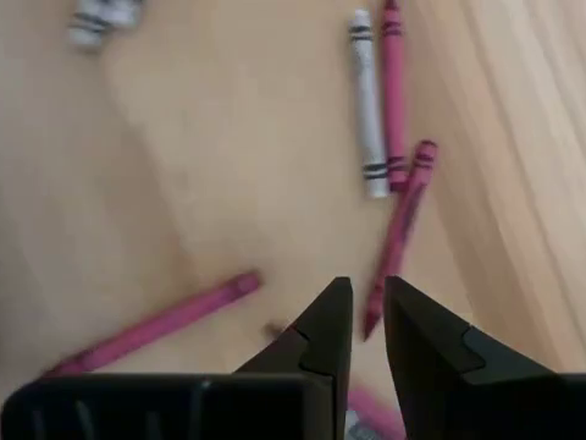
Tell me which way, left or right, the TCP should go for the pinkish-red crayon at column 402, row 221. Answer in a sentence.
The pinkish-red crayon at column 402, row 221 is positioned to the gripper's right.
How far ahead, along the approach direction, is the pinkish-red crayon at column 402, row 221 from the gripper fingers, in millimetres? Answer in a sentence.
The forward offset of the pinkish-red crayon at column 402, row 221 from the gripper's fingertips along the gripper's axis is 67 mm.
